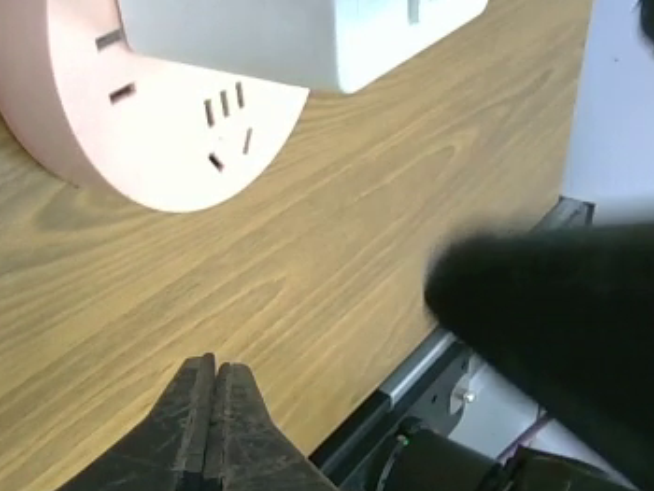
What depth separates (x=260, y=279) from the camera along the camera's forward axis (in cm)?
28.8

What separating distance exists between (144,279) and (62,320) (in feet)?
0.109

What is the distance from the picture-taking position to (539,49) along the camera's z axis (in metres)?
0.471

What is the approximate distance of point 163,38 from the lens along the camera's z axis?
0.154 meters

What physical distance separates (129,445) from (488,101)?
369mm

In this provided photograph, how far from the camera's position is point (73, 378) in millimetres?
217

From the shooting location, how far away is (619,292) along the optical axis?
0.064 m

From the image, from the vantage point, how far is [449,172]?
0.412 m

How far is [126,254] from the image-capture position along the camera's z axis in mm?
222

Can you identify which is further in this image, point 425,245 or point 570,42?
point 570,42

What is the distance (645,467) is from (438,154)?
331 millimetres

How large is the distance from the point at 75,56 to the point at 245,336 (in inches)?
6.19

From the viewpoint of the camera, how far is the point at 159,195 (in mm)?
187

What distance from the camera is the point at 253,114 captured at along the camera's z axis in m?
0.210

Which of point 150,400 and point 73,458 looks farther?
point 150,400

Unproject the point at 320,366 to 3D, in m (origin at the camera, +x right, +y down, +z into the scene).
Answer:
(-0.004, 0.058, 0.349)

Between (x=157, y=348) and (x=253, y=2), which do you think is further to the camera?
(x=157, y=348)

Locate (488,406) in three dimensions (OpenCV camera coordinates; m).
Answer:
(0.122, 0.124, 0.568)

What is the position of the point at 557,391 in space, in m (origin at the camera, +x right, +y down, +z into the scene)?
(0.022, 0.014, 0.072)

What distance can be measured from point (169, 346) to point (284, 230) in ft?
0.228

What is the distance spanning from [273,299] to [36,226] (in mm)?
125

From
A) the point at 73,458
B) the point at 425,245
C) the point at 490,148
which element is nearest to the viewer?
the point at 73,458

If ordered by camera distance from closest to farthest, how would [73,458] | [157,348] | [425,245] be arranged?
[73,458] → [157,348] → [425,245]
